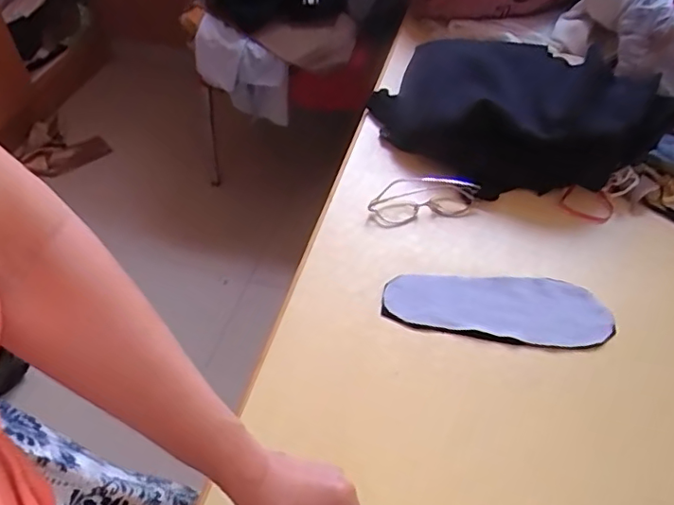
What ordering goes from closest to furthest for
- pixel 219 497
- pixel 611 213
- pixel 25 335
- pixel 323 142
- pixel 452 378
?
pixel 25 335 → pixel 219 497 → pixel 452 378 → pixel 611 213 → pixel 323 142

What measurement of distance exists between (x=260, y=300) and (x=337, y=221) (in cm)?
64.9

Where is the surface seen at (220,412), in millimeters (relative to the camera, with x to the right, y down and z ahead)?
(-71, 98, 353)

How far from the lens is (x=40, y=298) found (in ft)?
1.00

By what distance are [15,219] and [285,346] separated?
0.980 ft

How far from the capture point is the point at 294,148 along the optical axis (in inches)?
51.48

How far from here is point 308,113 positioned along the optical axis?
1.22m

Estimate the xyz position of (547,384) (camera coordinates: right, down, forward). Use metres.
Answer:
(0.195, 0.122, 0.514)

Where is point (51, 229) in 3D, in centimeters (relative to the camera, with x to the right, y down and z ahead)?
(-14.4, -1.2, 29.8)

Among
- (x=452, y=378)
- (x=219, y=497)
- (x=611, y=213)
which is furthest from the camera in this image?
(x=611, y=213)

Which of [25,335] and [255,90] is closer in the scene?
[25,335]

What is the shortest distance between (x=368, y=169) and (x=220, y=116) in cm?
83.6

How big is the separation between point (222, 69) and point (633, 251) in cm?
93.6

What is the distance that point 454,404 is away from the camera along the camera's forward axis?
0.51m

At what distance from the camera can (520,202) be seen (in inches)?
25.62

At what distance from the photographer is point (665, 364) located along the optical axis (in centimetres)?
52.2

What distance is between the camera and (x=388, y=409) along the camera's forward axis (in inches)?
20.05

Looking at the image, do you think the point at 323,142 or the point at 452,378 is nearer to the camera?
the point at 452,378

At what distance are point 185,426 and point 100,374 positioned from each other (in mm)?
59

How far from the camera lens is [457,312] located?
1.803 feet

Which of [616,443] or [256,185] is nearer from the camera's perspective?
[616,443]

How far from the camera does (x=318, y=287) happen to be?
1.876 feet

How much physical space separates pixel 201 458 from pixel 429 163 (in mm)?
444
